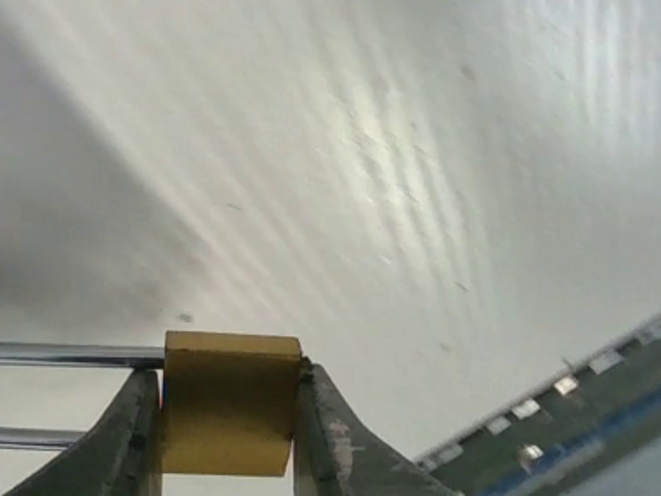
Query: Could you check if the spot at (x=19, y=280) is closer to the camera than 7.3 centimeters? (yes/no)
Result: No
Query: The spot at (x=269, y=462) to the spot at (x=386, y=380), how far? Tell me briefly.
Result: 9.1 centimeters or so.
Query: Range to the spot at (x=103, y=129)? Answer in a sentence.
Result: It's roughly 12.9 centimeters from the lens.
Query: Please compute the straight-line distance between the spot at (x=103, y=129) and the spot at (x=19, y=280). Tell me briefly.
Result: 3.7 centimeters
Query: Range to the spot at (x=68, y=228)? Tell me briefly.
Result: About 13.9 centimeters from the camera.
